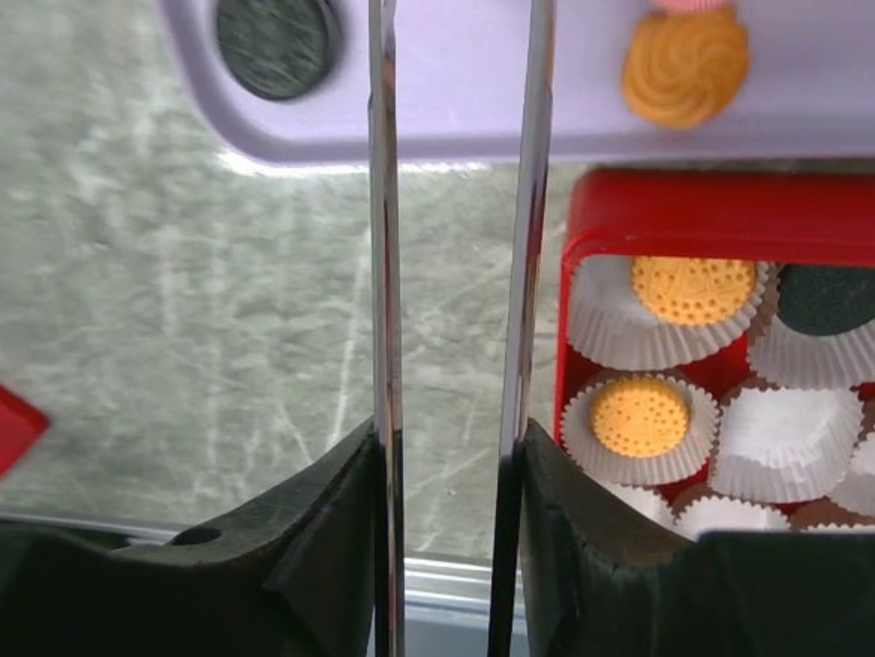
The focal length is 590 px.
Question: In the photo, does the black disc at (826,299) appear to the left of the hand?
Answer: nope

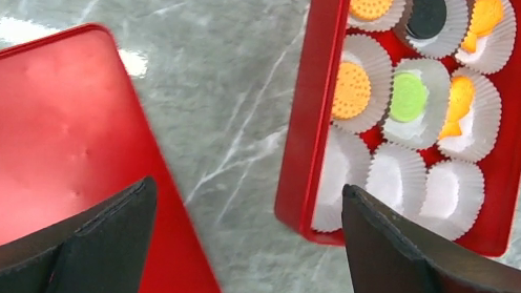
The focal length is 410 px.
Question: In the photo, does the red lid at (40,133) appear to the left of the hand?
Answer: yep

